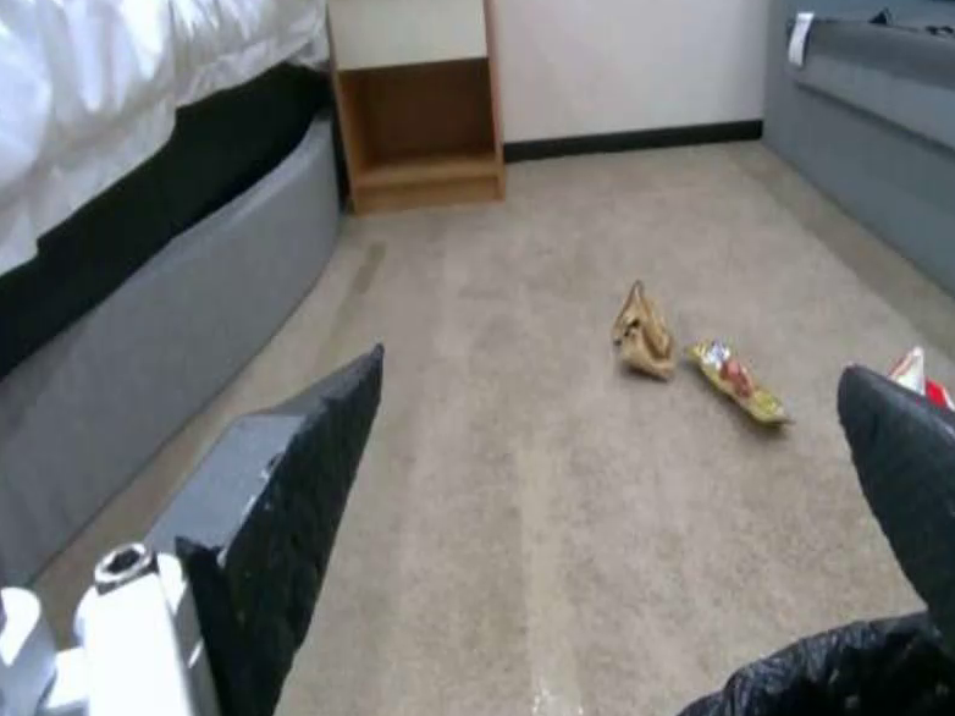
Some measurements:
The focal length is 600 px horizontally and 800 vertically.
[request] Report the longest visible dimension of the tan crumpled scrap. Use centimeters. No need to be exact.
[reply] 13 cm
[request] teleop here, will the tan crumpled scrap fit between the pads at 12 cm open?
[reply] yes
[request] Distance of the multicoloured snack wrapper from the lens? Use centimeters. No need to be exact.
[reply] 86 cm
[request] Work out how far the tan crumpled scrap is from the multicoloured snack wrapper. Use centimeters. No need to be exact.
[reply] 16 cm
[request] How much distance separates the camera from the tan crumpled scrap? Use centimeters. No need to be exact.
[reply] 94 cm
